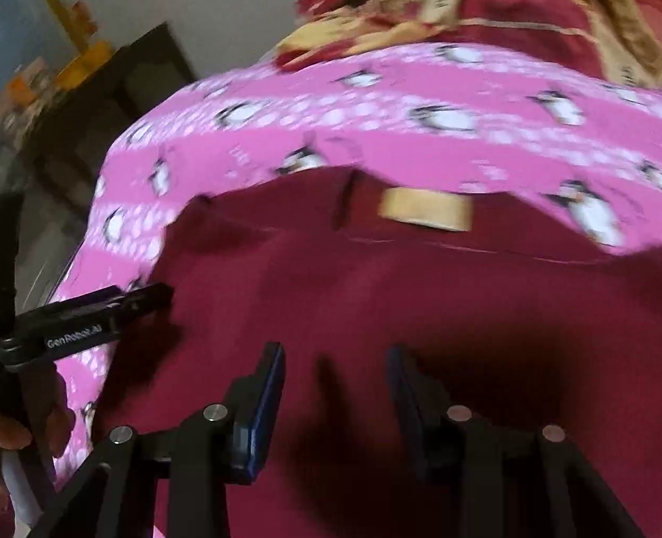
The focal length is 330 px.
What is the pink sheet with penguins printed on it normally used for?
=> Covering a bed
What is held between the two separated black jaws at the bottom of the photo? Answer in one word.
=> Nothing
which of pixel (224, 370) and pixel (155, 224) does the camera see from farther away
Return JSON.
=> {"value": "pixel (155, 224)"}
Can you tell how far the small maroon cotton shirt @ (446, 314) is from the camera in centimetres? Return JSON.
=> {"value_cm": 12.2}
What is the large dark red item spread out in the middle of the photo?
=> A piece of clothing, likely a shirt
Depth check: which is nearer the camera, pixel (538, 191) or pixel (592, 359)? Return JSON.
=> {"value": "pixel (592, 359)"}
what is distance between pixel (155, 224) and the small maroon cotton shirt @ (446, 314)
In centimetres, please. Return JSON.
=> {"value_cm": 30.6}
